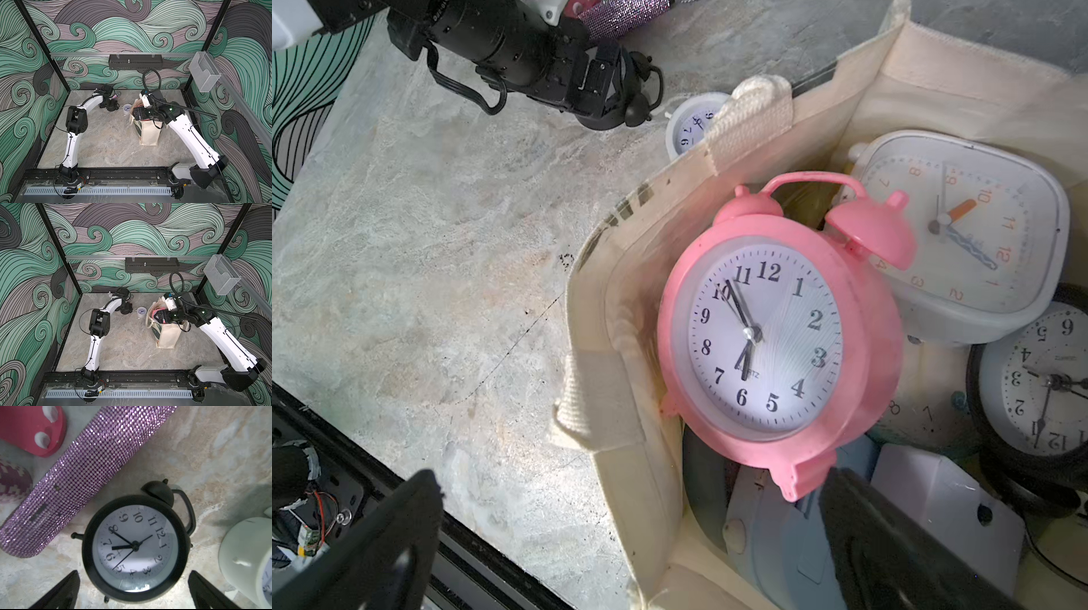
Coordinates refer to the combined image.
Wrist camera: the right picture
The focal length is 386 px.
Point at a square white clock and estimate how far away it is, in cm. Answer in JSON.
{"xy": [970, 229], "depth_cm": 18.7}
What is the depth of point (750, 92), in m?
0.160
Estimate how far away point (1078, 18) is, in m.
0.370
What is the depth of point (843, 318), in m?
0.154
